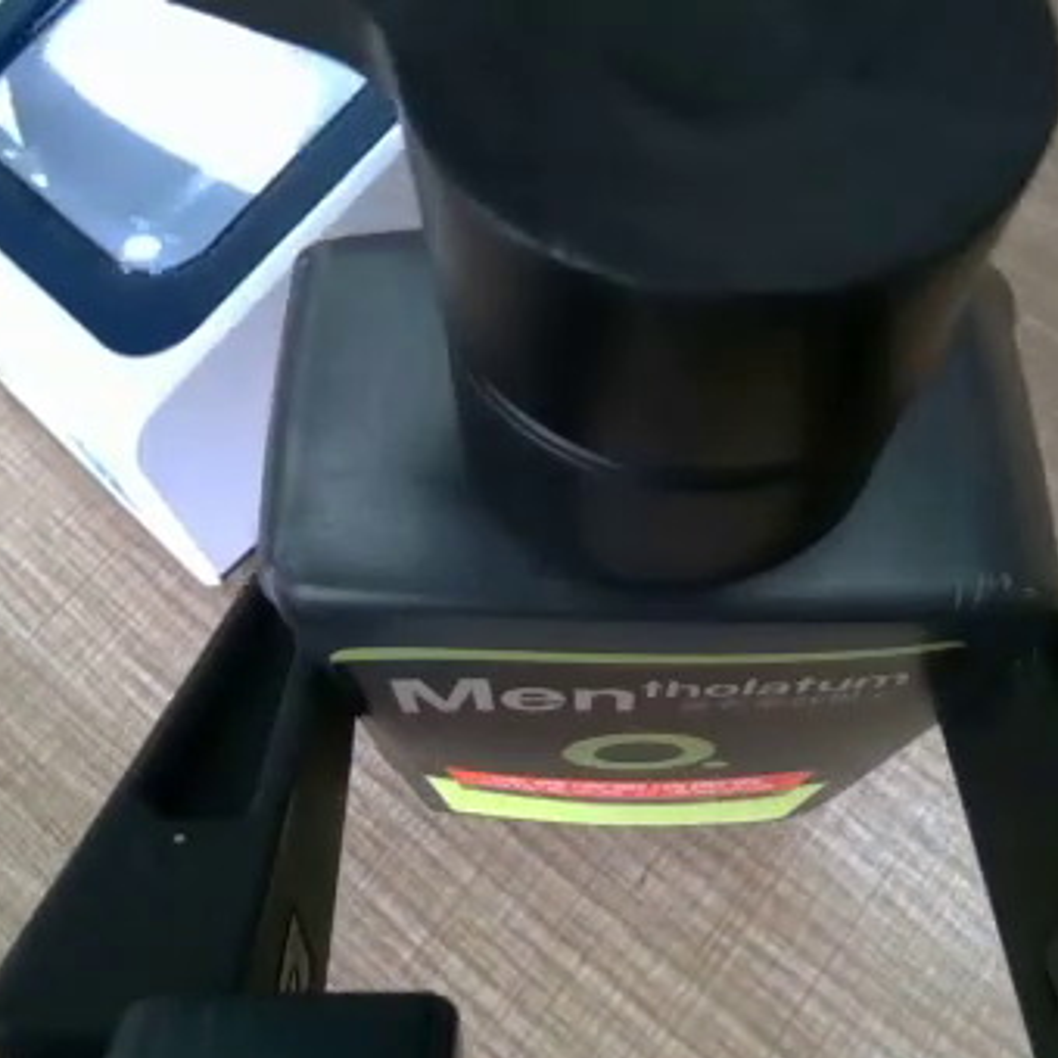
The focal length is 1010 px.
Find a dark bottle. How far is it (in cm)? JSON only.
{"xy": [655, 483], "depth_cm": 6.3}
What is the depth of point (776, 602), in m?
0.079
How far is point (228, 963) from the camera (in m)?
0.069
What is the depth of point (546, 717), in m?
0.101
